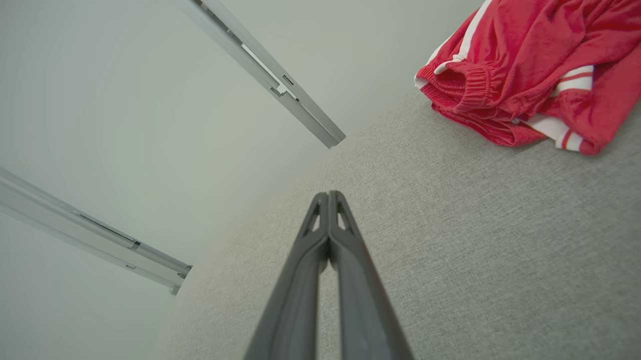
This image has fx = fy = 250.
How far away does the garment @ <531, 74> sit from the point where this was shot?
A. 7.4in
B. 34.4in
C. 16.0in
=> A
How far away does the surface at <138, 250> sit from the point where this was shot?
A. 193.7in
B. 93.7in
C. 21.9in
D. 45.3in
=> D
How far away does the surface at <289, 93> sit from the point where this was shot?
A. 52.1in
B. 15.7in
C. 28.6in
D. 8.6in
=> C
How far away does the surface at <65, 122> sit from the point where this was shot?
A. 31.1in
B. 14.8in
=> A
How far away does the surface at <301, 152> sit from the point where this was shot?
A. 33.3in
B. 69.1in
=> A
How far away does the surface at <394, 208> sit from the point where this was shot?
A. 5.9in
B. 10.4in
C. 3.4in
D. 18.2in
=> B
